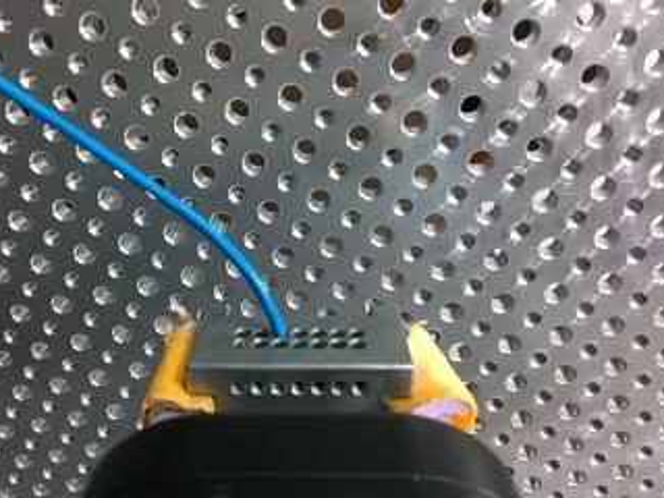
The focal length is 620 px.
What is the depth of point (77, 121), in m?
0.23
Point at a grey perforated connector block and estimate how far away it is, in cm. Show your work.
Location: (333, 368)
Endpoints: (189, 360), (411, 360)
Size in pixels = 411 - 189 = 222 px
Actual size ≈ 3.9 cm
Distance = focal length · actual size / size in pixels = 620 · 3.9 / 222 = 10.9 cm
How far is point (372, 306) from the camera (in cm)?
26.0
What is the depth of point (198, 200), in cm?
24.4
